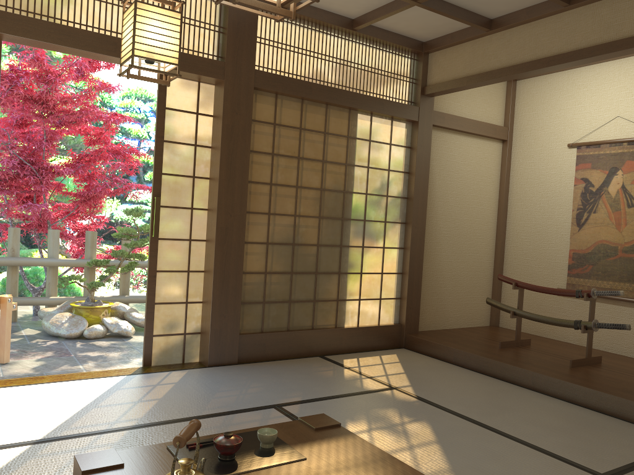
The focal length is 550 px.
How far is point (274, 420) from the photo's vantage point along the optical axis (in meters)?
3.21

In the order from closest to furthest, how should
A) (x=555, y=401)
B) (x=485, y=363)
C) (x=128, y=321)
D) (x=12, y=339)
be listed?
(x=555, y=401) → (x=485, y=363) → (x=12, y=339) → (x=128, y=321)

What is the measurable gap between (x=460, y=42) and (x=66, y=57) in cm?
385

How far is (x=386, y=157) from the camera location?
5.27m

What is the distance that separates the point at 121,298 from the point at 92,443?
397 cm

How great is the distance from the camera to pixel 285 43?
15.1 ft

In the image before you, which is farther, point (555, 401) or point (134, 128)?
point (134, 128)

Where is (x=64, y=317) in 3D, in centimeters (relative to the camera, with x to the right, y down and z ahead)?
(-253, 80, 550)

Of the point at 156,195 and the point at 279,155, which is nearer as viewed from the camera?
the point at 156,195

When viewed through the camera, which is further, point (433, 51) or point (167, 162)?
point (433, 51)

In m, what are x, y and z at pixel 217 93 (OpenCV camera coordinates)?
(-0.79, -1.14, 4.33)

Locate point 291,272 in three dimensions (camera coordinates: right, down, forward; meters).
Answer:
(-0.22, 0.30, 4.75)

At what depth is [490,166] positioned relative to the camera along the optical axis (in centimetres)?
607

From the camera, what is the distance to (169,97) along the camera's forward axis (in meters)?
4.20

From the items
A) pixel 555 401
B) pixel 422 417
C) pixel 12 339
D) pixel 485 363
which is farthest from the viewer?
pixel 12 339

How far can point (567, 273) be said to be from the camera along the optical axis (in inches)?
218

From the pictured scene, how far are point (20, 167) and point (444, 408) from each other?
5.29 meters

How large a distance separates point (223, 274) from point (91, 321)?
87.0 inches

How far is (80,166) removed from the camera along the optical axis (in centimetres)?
674

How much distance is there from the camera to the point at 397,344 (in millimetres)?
5423

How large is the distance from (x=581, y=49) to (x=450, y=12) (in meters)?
1.04

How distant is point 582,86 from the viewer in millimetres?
5476

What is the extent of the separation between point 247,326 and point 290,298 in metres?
0.45
